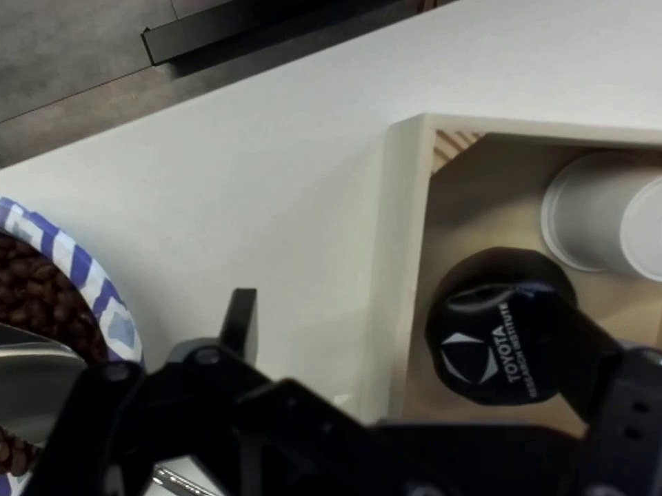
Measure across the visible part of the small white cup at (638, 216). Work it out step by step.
Physical size ≈ 3.7 cm
Edges: (629, 275), (646, 167)
Size in pixels = √((646 − 629)² + (275 − 167)²) = 109 px
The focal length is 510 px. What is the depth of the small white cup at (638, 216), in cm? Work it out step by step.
Depth = focal length × physical size ÷ size in pixels = 510 × 3.7 ÷ 109 = 17.3 cm
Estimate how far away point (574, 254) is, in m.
0.200
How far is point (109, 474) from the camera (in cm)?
8.1
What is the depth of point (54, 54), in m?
1.055
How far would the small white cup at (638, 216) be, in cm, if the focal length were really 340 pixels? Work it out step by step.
Depth = focal length × physical size ÷ size in pixels = 340 × 3.7 ÷ 109 = 11.5 cm
